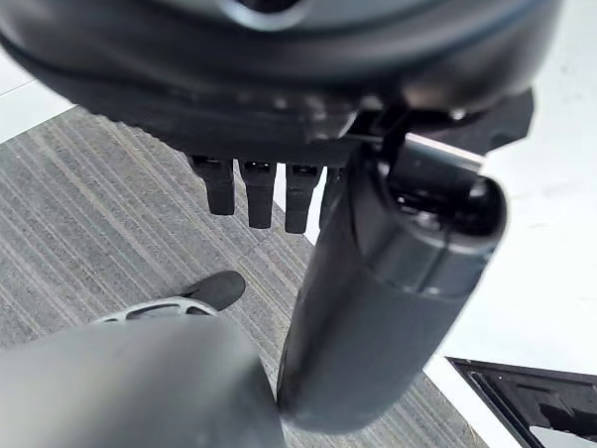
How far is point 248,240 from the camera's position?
639 millimetres

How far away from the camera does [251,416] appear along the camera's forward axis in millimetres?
89

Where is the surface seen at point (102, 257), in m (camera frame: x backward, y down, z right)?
(-0.557, 0.061, -0.355)

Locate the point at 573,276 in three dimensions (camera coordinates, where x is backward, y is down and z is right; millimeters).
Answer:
(-286, 52, 273)

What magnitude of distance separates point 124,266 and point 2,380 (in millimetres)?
555

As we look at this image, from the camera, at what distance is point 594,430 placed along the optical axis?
16.02 inches

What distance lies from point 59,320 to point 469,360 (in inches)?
28.92

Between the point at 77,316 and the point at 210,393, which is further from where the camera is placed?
the point at 77,316

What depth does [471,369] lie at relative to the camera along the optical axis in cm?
57.0

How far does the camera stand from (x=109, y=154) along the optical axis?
613 millimetres

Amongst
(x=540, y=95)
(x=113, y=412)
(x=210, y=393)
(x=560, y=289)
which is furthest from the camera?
(x=560, y=289)

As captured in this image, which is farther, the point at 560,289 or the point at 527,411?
the point at 527,411

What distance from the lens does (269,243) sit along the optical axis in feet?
2.13

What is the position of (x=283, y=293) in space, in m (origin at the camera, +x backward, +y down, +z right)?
(-0.626, 0.146, -0.033)

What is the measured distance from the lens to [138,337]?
9.0 cm

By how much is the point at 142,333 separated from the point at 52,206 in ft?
2.01

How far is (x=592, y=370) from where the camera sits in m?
0.34

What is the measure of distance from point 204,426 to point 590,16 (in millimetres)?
277

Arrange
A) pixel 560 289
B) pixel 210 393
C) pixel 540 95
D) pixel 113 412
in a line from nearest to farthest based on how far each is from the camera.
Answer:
pixel 113 412 → pixel 210 393 → pixel 540 95 → pixel 560 289

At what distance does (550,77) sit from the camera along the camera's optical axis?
20.2 centimetres

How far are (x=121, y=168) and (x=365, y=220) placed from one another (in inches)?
26.60

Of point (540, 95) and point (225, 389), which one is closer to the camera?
point (225, 389)

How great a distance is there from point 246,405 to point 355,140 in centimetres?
8.4
